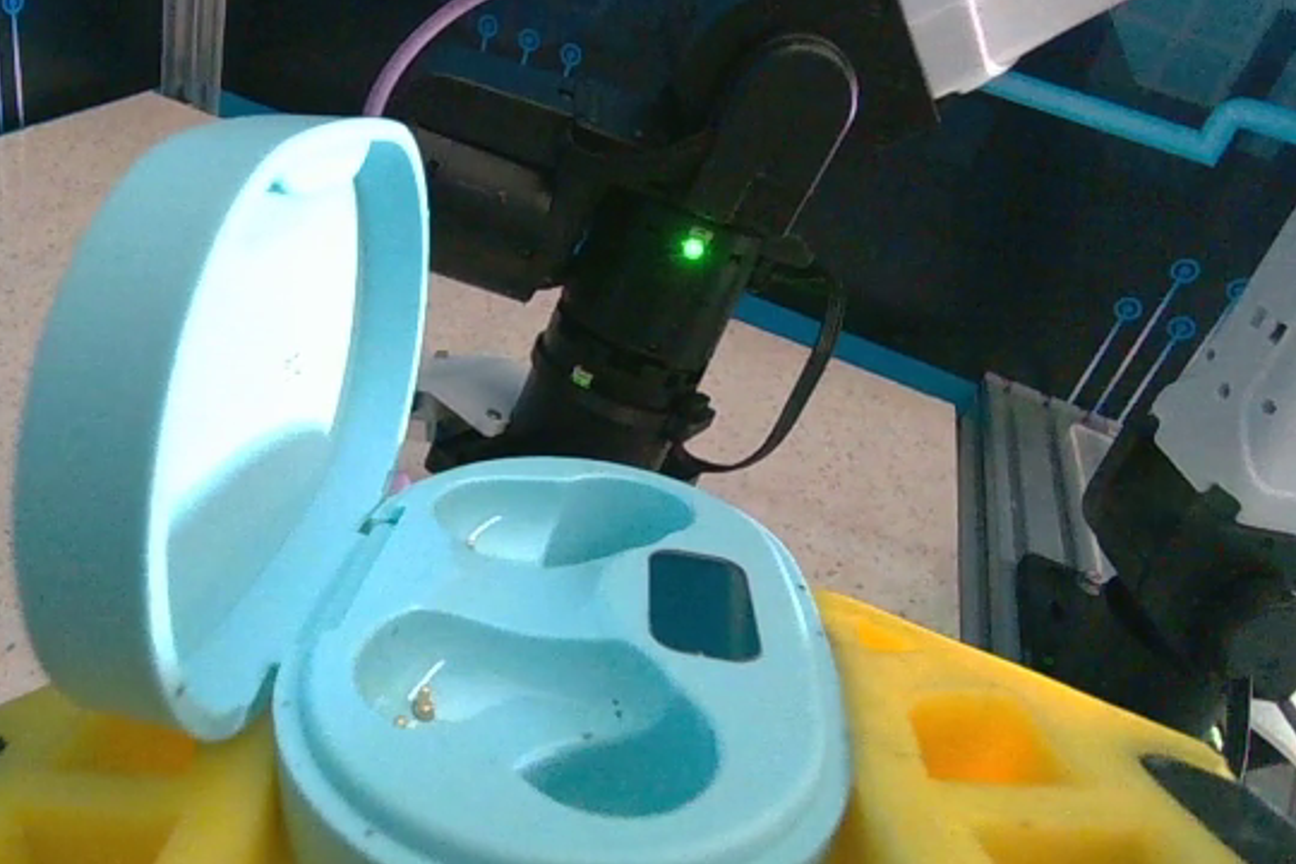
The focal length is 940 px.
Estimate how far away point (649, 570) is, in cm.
8.0
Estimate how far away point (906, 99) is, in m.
0.26
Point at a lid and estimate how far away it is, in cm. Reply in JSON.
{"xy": [224, 373], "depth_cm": 7.7}
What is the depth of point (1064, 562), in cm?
53.0
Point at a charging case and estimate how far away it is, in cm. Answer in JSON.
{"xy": [534, 668], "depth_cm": 7.1}
